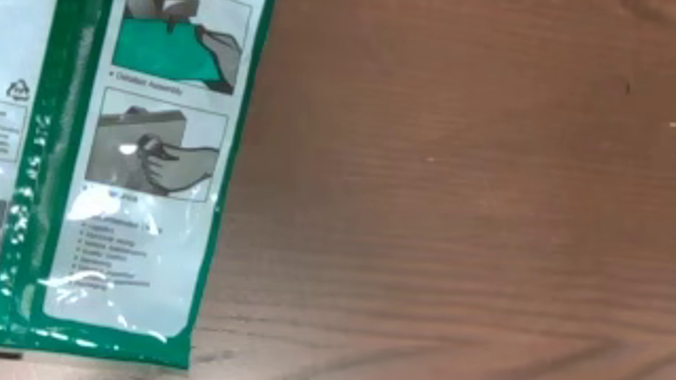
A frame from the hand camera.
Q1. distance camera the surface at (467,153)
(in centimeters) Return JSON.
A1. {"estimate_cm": 34.1}

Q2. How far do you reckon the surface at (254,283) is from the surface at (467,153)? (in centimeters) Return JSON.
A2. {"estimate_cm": 12.3}

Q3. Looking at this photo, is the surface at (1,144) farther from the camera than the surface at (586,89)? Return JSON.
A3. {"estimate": false}

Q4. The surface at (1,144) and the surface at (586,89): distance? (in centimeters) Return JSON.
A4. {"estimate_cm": 27.5}

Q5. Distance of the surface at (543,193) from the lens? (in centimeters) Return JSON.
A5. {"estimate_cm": 35.8}

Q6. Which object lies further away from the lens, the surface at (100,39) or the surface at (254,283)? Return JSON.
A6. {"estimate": "surface at (254,283)"}

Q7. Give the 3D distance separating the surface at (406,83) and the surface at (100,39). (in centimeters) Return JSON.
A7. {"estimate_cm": 13.7}

